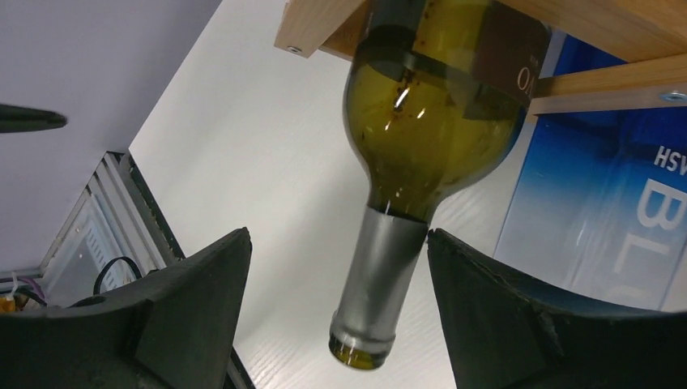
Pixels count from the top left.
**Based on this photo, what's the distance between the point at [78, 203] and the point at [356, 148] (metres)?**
About 0.603 m.

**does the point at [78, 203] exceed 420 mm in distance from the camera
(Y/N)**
Y.

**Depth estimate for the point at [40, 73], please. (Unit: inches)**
About 16.1 in.

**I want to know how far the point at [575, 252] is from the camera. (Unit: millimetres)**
About 172 mm.

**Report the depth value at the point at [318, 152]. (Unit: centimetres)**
About 35.2 cm.

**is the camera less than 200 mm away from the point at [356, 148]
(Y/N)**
Y.

